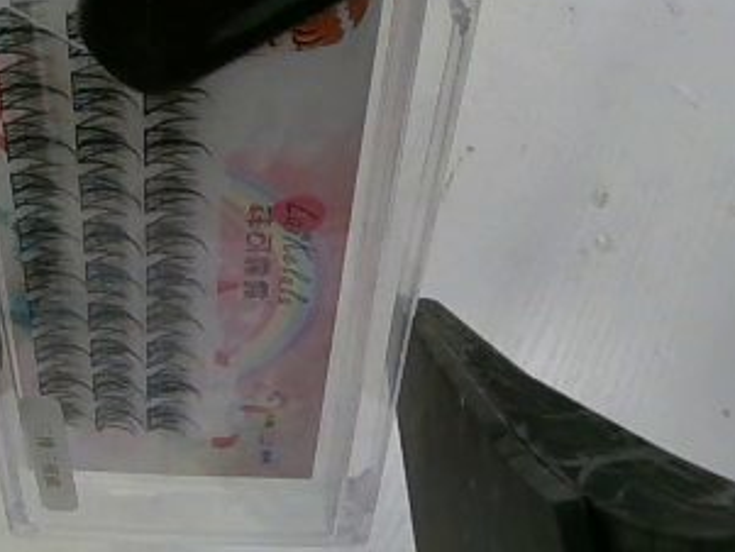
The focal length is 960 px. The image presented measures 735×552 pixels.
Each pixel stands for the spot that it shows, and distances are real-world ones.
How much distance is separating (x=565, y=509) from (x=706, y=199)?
0.298m

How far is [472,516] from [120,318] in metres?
0.055

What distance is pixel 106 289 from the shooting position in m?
0.127

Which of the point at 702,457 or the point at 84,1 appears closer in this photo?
the point at 84,1

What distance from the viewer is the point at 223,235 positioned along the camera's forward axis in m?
0.124

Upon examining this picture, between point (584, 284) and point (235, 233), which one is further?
point (584, 284)

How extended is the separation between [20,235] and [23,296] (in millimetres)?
11

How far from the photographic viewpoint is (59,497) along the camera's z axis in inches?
5.95

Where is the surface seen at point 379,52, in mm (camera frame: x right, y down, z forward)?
(1, -26, 110)

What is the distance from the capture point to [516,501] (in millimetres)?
89

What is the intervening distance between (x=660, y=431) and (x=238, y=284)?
0.786ft

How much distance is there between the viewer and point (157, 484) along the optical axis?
0.502 ft

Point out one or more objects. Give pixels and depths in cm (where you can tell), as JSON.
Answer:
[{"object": "white table", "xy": [733, 59], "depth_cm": 36.4}, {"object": "clear false-lash case", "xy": [199, 257]}]

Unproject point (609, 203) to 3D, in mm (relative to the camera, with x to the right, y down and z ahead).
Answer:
(83, -26, 347)

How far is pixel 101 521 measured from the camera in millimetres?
156

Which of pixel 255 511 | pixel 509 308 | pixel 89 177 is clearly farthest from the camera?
pixel 509 308

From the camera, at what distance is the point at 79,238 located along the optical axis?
0.121 meters

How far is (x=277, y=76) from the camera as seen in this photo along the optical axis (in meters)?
0.110
